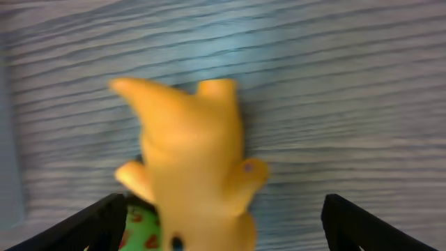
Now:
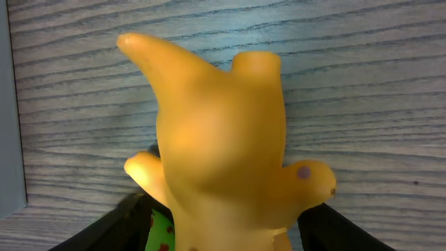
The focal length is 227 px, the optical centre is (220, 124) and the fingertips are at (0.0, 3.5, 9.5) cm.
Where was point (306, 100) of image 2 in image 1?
[263, 110]
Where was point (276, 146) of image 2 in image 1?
[230, 149]
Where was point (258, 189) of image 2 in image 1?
[218, 181]
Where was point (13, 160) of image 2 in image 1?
[13, 178]
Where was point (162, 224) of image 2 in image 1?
[149, 219]
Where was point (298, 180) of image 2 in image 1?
[244, 173]
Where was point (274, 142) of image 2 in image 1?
[228, 146]
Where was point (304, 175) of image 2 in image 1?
[248, 169]
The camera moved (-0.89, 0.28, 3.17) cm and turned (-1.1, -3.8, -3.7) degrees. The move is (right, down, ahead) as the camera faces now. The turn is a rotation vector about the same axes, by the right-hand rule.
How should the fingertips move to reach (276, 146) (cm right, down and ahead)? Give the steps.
In image 1: (230, 149)
Lens distortion: small
With the camera's turn undone = (230, 149) rotated by (1.1, 3.8, 3.7) degrees = (244, 146)
Shift in x = 244 - 276 = -32 px
Pixels from centre = 244 - 220 = 24 px
Depth = (focal length * move right - pixels from centre * move ahead) / shift = (227 * (-0.89) - 24 * 3.17) / (-32) = (-202.03 - 76.08) / (-32) = -278.11 / (-32) = 8.7 cm
Right of the camera = (x - centre x) * depth / focal length = (276 - 220) * 8.7 / 227 = 2.1 cm
Down from the camera = (y - centre y) * depth / focal length = (146 - 124) * 8.7 / 227 = 0.8 cm
Offset = (right, down, depth) - fingertips = (2.1, 0.8, 8.7) - (0.0, 3.5, 9.5) = (2.1, -2.7, -0.8) cm
Between the fingers? no
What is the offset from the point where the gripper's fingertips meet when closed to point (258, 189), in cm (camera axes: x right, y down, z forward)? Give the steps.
In image 1: (218, 181)
Lens distortion: small
With the camera's turn undone = (218, 181) rotated by (1.1, 3.8, 3.7) degrees = (230, 177)
Shift in x = 230 - 258 = -28 px
Pixels from centre = 230 - 220 = 10 px
Depth = (focal length * move right - pixels from centre * move ahead) / shift = (227 * (-0.89) - 10 * 3.17) / (-28) = (-202.03 - 31.7) / (-28) = -233.73 / (-28) = 8.3 cm
Right of the camera = (x - centre x) * depth / focal length = (258 - 220) * 8.3 / 227 = 1.4 cm
Down from the camera = (y - centre y) * depth / focal length = (189 - 124) * 8.3 / 227 = 2.4 cm
Offset = (right, down, depth) - fingertips = (1.4, 2.4, 8.3) - (0.0, 3.5, 9.5) = (1.4, -1.1, -1.2) cm
Between the fingers? maybe
